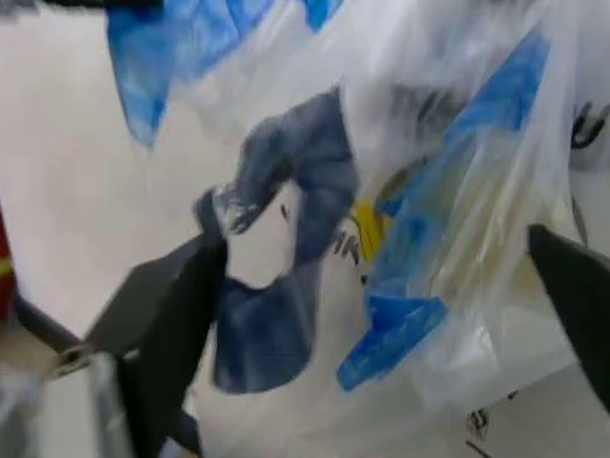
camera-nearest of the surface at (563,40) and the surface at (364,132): surface at (563,40)
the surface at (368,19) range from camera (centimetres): 33.4
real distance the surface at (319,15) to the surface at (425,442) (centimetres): 32.3
